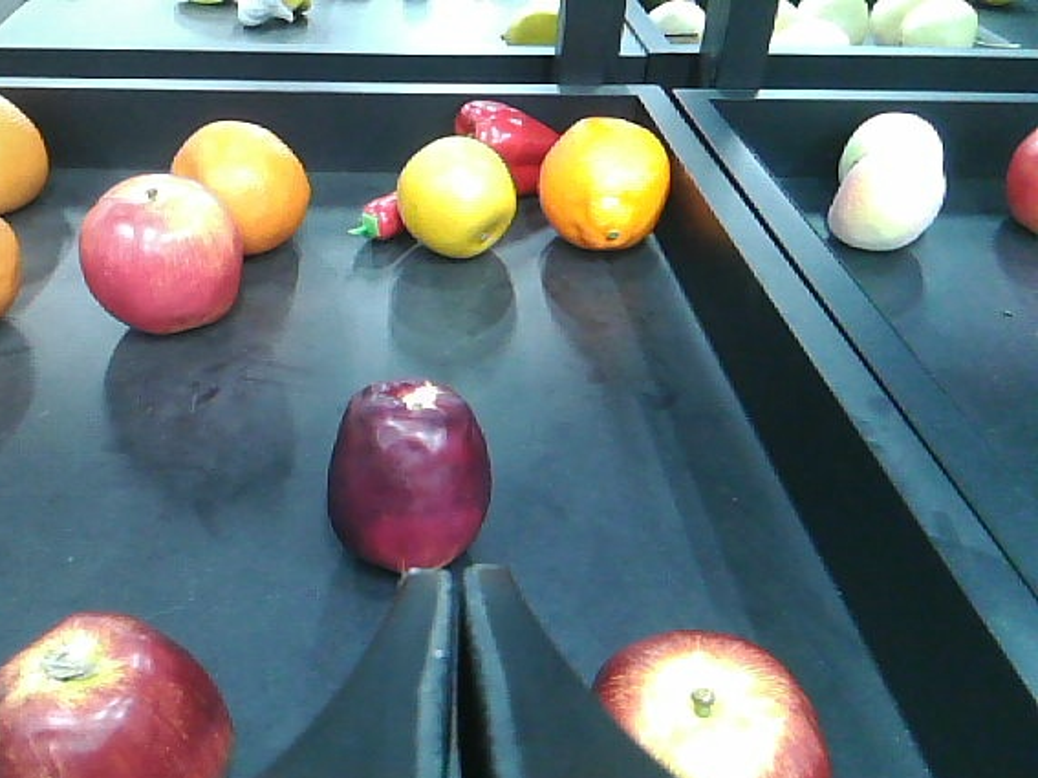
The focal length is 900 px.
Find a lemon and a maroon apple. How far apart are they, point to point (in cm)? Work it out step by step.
Lemon: pixel (458, 196), depth ≈ 62.3 cm
Maroon apple: pixel (409, 486), depth ≈ 37.7 cm
Difference across the image ≈ 18.1 cm
Depth difference = 62.3 − 37.7 = 24.6 cm
Straight-line distance = √(difference across the image² + depth difference²) = √(18.1² + 24.6²) = 30.5 cm
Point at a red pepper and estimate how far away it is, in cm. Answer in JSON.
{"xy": [522, 138], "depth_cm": 72.8}
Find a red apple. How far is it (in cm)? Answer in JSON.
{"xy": [108, 723], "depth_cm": 27.0}
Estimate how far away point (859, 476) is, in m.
0.40
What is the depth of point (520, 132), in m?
0.73
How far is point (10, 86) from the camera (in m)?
0.75
